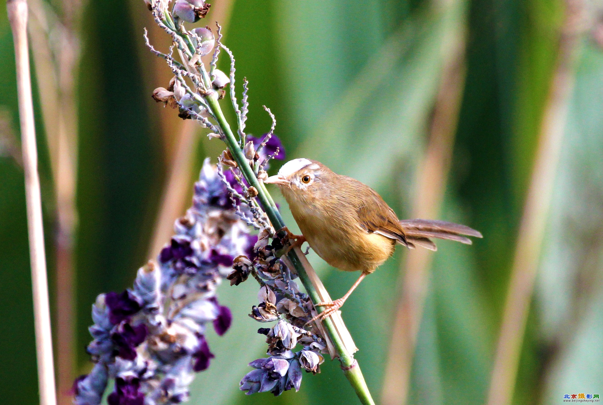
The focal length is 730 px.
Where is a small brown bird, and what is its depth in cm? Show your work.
Location: (353, 222)
Opposite edges: (264, 182), (470, 243)
Span in pixels = √((470 - 264)² + (243 - 182)²) = 215 px
True span ≈ 10.8 cm
Distance = focal length × true span / span in pixels = 730 × 10.8 / 215 = 36.7 cm
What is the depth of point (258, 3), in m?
0.44
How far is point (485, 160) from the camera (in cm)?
50.8
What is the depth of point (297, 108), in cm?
45.1
